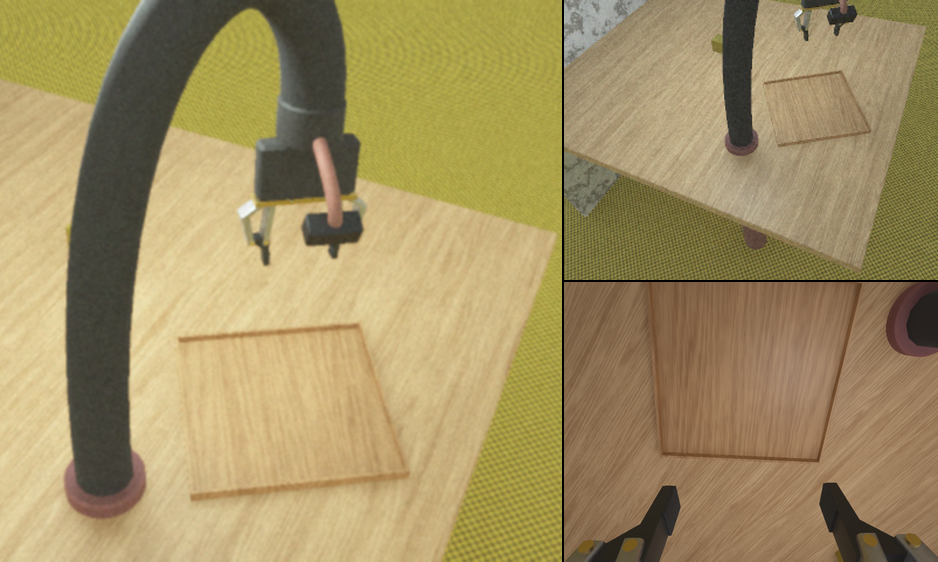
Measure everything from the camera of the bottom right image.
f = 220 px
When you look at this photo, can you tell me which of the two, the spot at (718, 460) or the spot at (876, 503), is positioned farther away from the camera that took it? The spot at (876, 503).
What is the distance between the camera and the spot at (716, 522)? 40.6 centimetres.
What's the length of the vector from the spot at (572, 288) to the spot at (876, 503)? 55.4 centimetres.
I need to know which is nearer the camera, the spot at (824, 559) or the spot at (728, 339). The spot at (728, 339).
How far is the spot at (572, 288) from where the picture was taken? 25.5 centimetres.
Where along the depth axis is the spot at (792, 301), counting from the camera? 27.1 centimetres.
